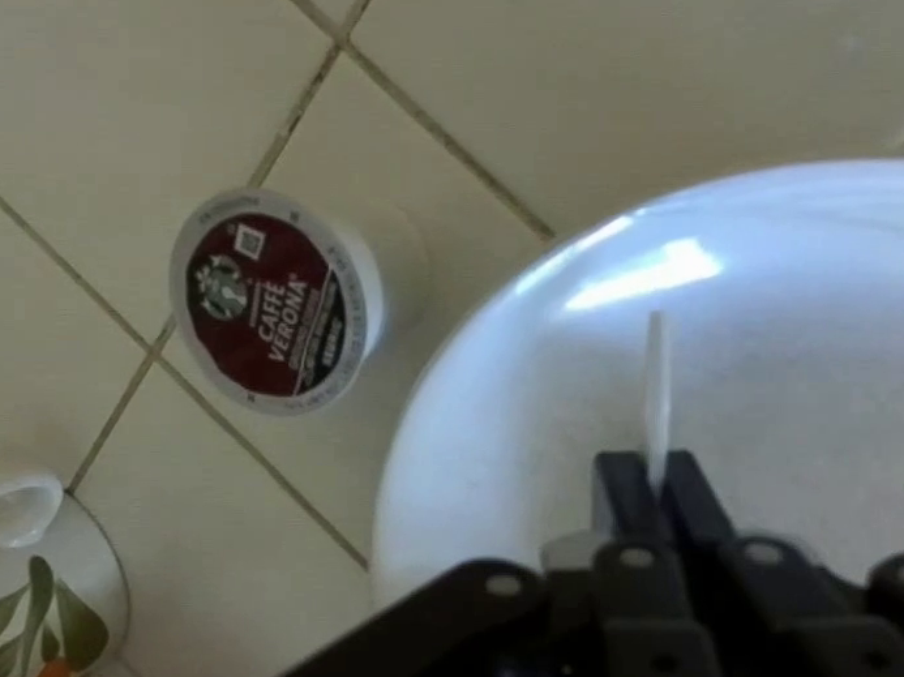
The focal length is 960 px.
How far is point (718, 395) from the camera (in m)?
0.21
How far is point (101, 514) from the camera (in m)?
0.32
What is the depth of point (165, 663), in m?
0.33
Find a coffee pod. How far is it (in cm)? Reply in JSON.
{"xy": [296, 279], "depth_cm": 20.4}
